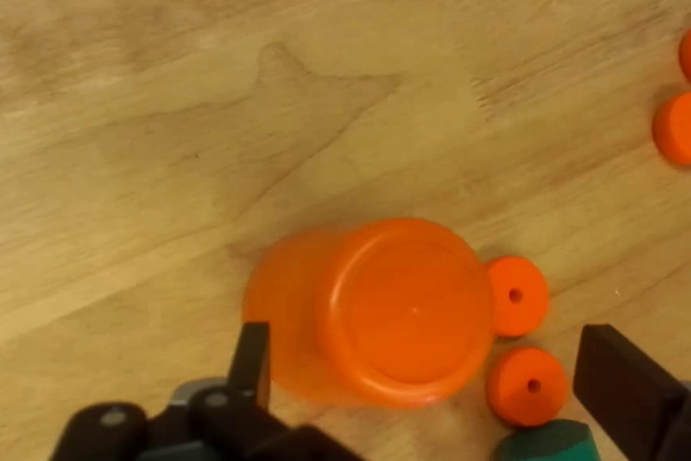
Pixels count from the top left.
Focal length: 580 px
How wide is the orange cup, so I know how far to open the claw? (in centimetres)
5.3 cm.
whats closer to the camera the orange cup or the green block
The orange cup.
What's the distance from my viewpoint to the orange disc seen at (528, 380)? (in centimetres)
26.0 cm.
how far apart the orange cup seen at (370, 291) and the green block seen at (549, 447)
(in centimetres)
13.1 cm.
